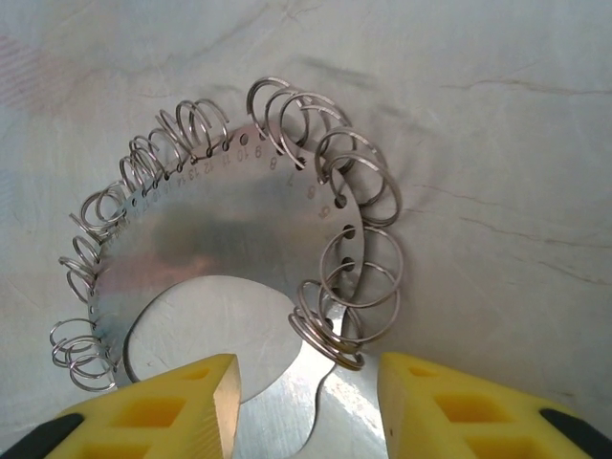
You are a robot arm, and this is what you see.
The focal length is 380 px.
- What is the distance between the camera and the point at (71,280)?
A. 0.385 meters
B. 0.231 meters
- B. 0.231 meters
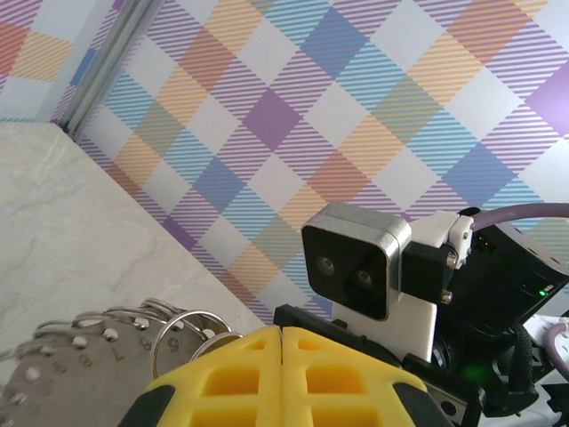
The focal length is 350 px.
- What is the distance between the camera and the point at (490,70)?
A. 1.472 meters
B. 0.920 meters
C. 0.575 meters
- C. 0.575 meters
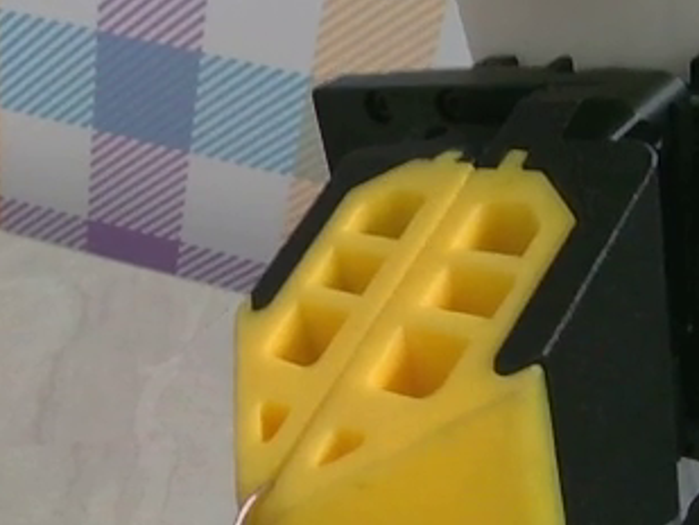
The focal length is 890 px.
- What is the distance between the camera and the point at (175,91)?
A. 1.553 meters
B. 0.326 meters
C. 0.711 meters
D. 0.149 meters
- C. 0.711 meters
